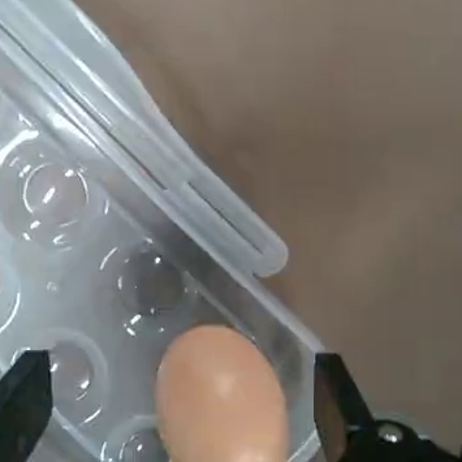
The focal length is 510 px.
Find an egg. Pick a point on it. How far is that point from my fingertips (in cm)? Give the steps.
Where the fingertips would meet: at (184, 365), depth ≈ 15.6 cm
Egg: at (223, 409), depth ≈ 15.7 cm
Ahead = object depth − fingertip depth = 15.7 − 15.6 = 0.1 cm
Right of the fingertips ≈ 1.2 cm
Down from the fingertips ≈ 1.4 cm
Total distance = √(ahead² + right² + down²) = √(0.1² + 1.2² + 1.4²) = 1.8 cm
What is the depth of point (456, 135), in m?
0.184
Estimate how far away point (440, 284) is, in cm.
18.8
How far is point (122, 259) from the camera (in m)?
0.187
